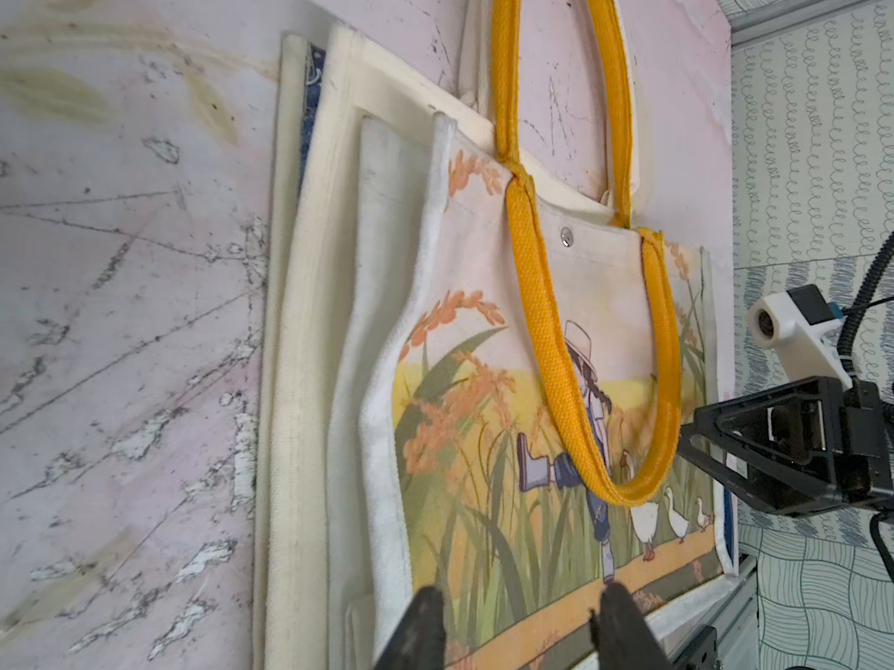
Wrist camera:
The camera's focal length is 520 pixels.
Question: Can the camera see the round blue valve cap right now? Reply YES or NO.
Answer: NO

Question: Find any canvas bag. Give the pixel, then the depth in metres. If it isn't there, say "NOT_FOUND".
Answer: (496, 513), 0.237 metres

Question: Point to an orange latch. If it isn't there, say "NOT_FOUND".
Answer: NOT_FOUND

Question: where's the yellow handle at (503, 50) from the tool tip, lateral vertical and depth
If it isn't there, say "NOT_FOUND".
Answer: I'd say 0.010 metres to the left, 0.084 metres up and 0.237 metres forward.

